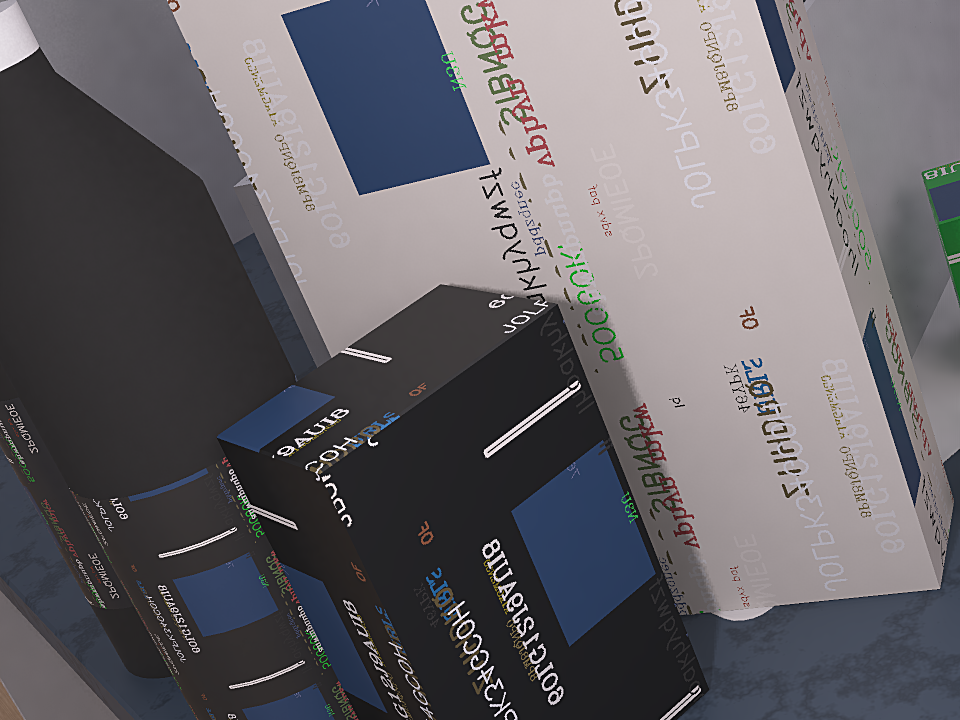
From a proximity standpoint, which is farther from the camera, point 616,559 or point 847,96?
point 847,96

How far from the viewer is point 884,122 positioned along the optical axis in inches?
30.73

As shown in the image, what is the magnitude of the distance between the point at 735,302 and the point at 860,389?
5.3 cm

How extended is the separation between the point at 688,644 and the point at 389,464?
151 millimetres

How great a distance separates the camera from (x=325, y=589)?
0.569 m

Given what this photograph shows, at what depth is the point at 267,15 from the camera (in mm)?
594

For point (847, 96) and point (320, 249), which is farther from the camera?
point (847, 96)

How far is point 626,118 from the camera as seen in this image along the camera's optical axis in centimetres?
57.2

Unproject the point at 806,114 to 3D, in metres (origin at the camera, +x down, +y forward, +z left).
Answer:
(-0.081, 0.570, -0.108)

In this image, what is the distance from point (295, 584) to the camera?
58.9 cm

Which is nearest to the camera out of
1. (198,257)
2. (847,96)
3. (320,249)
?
(198,257)

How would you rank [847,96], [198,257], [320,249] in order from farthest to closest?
[847,96] > [320,249] > [198,257]

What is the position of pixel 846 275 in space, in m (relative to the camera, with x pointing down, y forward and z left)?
(-0.028, 0.582, -0.123)

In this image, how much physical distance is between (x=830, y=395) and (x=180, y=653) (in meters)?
0.245

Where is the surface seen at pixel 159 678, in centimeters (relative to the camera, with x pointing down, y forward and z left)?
(14.4, 78.1, 14.5)

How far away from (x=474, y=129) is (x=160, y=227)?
0.373 feet

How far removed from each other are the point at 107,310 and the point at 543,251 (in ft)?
0.507

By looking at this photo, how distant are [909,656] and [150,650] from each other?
34.3 centimetres

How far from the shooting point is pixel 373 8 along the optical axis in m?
0.580

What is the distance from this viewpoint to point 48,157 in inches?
21.46

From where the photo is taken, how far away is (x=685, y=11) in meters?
0.546

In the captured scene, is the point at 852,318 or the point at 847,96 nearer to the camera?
the point at 852,318

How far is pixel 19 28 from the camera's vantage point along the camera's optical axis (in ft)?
1.793
